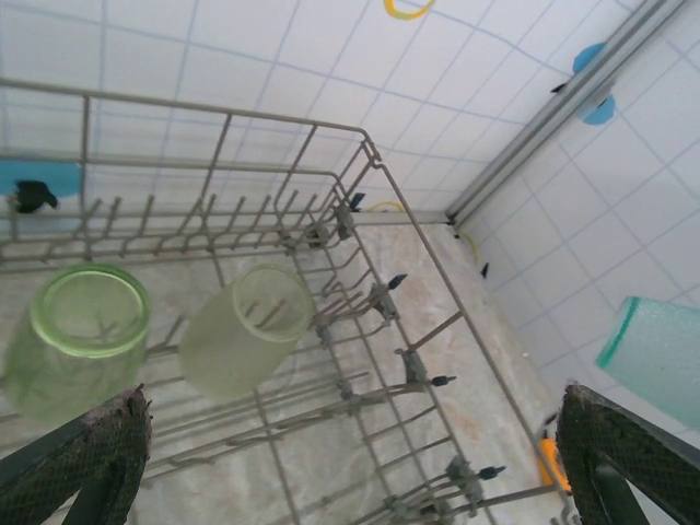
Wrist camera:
Give the 3D distance separating the point at <148, 498> and the point at <473, 49>.
It's about 538 millimetres.

I want to know how far the point at <505, 63> is from the camera.
I'd estimate 522 millimetres.

which one closer to camera, the point at <450, 61> or the point at <225, 111>?
The point at <225, 111> is closer.

how much behind the point at <148, 498> is the point at <265, 146>
Roughly 160 millimetres farther from the camera.

Camera-to-point at <473, 49> range?
Somewhere near 483 millimetres.

Does the point at <447, 16> fall at a range of less than 600 millimetres from the camera? Reply YES or NO.
YES

